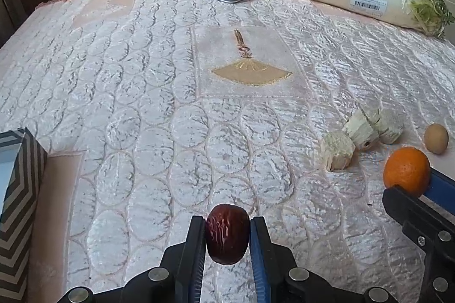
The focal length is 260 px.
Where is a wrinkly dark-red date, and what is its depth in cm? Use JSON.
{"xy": [227, 233], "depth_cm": 11.3}
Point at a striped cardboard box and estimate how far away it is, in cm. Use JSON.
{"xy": [16, 209], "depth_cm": 13.4}
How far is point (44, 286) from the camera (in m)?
0.13
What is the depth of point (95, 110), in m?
0.21
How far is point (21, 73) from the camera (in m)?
0.26
